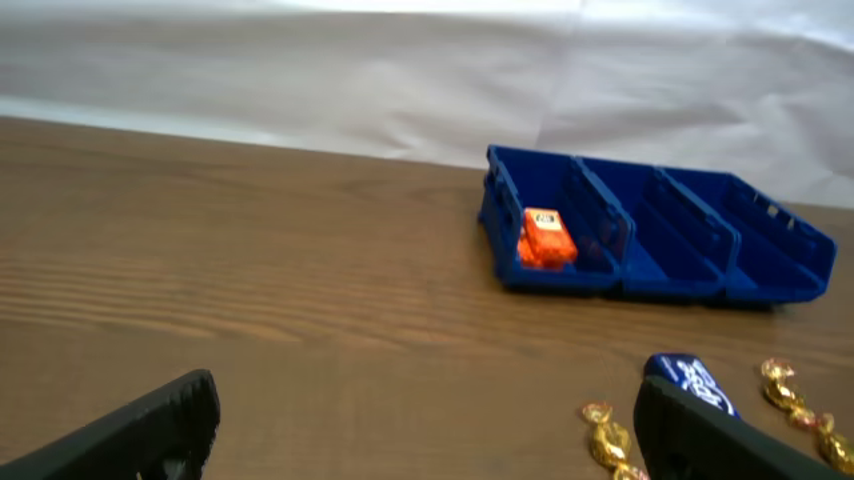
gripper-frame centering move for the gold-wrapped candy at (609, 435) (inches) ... right by 4.8 and down by 6.5
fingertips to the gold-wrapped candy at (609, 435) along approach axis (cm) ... 12.9
